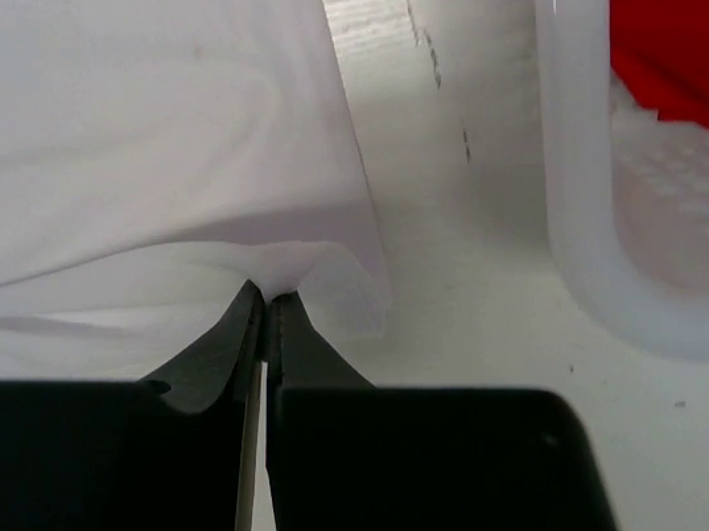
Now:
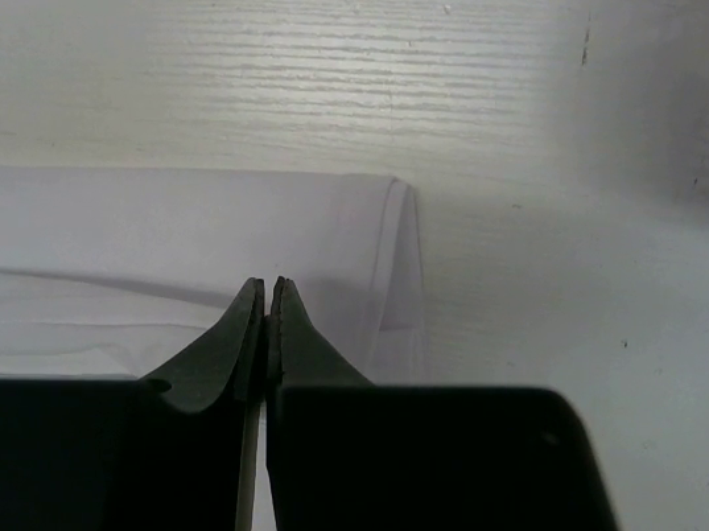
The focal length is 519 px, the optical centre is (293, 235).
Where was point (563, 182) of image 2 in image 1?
[481, 261]
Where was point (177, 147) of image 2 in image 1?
[149, 316]
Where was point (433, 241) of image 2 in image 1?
[389, 334]
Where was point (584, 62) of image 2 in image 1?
[469, 162]
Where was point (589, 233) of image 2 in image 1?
[515, 294]
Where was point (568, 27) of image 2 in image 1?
[447, 136]
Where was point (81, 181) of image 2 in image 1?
[77, 363]
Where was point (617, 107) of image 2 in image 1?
[507, 190]
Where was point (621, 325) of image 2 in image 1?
[562, 357]
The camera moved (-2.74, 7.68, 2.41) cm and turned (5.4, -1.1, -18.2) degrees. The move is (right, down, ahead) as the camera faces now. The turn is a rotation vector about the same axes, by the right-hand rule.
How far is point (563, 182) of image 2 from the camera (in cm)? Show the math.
Same point in image 1: (481, 261)
Lens distortion: small
Corrected for the turn = (481, 261) rotated by (-5.4, 1.1, 18.2) degrees = (469, 371)
Disparity in y = 371 - 182 = 189 px
Pixels from centre = 371 - 235 = 136 px
Depth = (focal length × move down - pixels from centre × move ahead) / disparity = (519 × 7.68 - 136 × 2.41) / 189 = (3985.92 - 327.76) / 189 = 3658.16 / 189 = 19.4 cm
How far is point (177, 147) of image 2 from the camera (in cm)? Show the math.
Same point in image 1: (149, 316)
Lens distortion: small
Corrected for the turn = (149, 316) rotated by (-5.4, 1.1, 18.2) degrees = (131, 317)
Disparity in y = 317 - 147 = 170 px
Pixels from centre = 317 - 235 = 82 px
Depth = (focal length × move down - pixels from centre × move ahead) / disparity = (519 × 7.68 - 82 × 2.41) / 170 = (3985.92 - 197.62) / 170 = 3788.3 / 170 = 22.3 cm
